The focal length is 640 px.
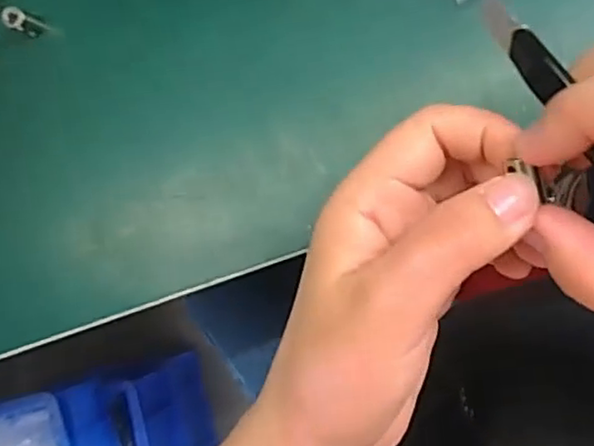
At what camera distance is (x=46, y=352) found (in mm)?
820

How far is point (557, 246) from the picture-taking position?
0.559 ft

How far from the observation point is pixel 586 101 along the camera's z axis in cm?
14.8

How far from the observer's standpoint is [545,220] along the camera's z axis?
173 mm

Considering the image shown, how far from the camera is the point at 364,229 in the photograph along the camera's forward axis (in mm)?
188

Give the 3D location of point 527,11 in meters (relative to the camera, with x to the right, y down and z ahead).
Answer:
(0.230, -0.211, 0.603)

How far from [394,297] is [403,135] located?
5.4 centimetres

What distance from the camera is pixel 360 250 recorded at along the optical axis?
0.606 feet

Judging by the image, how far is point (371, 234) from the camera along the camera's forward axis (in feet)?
0.615

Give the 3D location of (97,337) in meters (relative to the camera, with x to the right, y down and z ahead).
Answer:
(-0.250, 0.144, 0.861)

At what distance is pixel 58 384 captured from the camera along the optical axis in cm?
82.5

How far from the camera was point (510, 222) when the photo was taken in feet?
0.545

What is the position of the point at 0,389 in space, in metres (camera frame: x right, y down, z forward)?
(-0.340, 0.190, 0.799)
